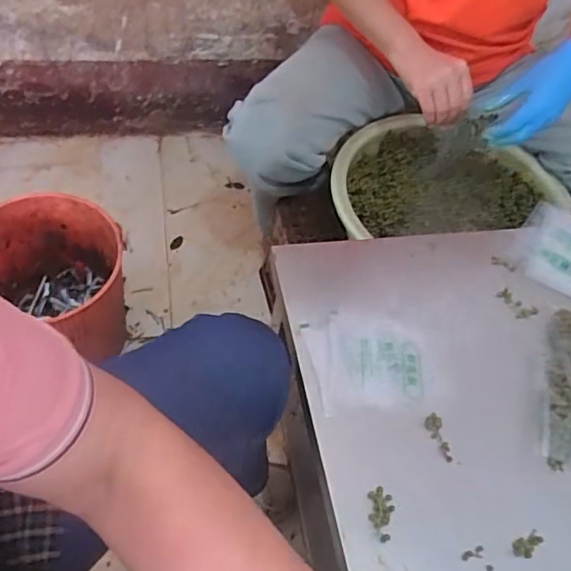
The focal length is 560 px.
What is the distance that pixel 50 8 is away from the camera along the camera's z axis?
1.171 metres

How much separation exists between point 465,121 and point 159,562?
30.20 inches

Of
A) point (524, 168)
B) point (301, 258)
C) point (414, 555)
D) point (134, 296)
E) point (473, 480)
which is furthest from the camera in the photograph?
point (134, 296)

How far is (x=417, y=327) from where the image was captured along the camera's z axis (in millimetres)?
644

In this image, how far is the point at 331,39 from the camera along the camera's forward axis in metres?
0.995

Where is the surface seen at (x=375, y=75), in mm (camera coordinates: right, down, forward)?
(158, -374, 986)

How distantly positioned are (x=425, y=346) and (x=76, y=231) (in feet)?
2.155

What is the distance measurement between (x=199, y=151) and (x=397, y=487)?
1.117 m

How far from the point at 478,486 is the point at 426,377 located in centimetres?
11.4

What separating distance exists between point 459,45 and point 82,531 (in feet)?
2.933

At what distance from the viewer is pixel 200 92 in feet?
4.676

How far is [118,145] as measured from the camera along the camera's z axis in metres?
1.429

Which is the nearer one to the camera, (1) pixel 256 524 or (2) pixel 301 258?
(1) pixel 256 524

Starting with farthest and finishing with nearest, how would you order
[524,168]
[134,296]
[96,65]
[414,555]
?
1. [96,65]
2. [134,296]
3. [524,168]
4. [414,555]

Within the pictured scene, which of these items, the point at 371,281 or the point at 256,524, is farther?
the point at 371,281

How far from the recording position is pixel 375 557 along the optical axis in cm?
50.2

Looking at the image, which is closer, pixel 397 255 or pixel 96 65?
pixel 397 255

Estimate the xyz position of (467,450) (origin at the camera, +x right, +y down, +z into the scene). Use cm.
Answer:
(18.0, 16.4, 57.5)

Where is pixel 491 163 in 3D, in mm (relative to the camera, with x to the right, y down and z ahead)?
(374, -224, 1032)

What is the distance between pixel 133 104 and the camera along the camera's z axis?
141.1 centimetres

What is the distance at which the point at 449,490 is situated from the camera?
1.811ft

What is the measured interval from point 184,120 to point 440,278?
1.017 metres

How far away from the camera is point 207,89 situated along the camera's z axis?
1.425 m
